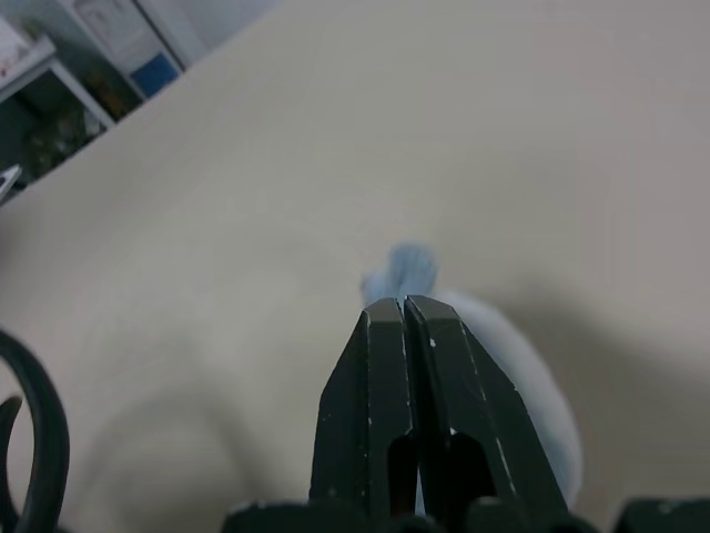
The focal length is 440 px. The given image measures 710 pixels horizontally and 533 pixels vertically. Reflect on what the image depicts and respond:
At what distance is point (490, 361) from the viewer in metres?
0.073

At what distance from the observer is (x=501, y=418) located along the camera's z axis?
0.207 feet

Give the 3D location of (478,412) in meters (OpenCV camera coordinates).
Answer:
(0.019, 0.021, 0.063)

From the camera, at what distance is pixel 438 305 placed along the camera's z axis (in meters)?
0.086

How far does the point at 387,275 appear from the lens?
0.411ft

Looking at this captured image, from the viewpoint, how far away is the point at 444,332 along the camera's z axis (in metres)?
0.076

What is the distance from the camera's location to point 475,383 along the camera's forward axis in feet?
0.221

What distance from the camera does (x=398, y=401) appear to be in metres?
0.064

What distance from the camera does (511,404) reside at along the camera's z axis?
0.066 m

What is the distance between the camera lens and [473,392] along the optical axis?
2.59 inches

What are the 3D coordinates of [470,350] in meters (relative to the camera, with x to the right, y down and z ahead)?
(0.020, 0.014, 0.073)

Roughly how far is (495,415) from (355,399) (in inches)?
0.81

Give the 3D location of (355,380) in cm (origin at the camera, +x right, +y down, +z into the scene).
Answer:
(0.1, 1.8, 6.9)
